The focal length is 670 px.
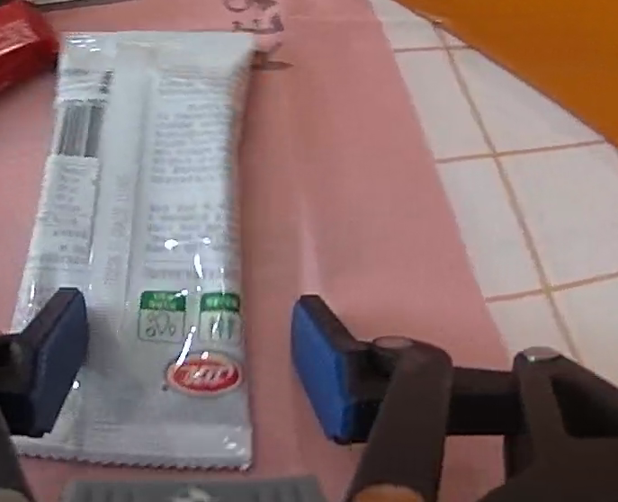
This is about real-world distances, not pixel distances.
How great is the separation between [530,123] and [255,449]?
137 mm

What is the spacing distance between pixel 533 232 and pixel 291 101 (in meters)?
0.09

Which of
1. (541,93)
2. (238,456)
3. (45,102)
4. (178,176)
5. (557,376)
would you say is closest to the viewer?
(557,376)

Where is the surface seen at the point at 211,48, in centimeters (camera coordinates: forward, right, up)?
(20.4, -3.0, 6.4)

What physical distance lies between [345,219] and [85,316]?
0.08 metres

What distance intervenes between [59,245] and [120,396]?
44mm

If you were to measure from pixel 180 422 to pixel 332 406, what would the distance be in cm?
5.4

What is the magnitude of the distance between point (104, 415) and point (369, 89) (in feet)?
0.43

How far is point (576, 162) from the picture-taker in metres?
0.21

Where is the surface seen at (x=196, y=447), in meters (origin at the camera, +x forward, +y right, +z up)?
(0.149, -0.024, -0.045)

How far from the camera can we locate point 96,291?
16.1 cm

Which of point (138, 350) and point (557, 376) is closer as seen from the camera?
point (557, 376)

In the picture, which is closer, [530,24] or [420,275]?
[420,275]

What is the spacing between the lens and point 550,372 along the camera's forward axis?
91 millimetres

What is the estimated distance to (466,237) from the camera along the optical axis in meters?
0.19

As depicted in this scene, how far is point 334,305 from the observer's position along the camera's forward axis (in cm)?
17.6

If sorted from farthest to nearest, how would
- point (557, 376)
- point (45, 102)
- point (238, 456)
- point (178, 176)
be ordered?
point (45, 102)
point (178, 176)
point (238, 456)
point (557, 376)

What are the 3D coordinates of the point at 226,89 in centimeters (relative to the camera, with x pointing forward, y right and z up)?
(19.6, -2.4, 4.8)

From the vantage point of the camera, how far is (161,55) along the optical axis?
200 millimetres

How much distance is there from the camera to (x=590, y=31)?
0.19 metres

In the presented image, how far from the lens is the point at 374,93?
21.5 cm

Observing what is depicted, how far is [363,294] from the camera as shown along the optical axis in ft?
0.58

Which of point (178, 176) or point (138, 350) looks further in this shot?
point (178, 176)
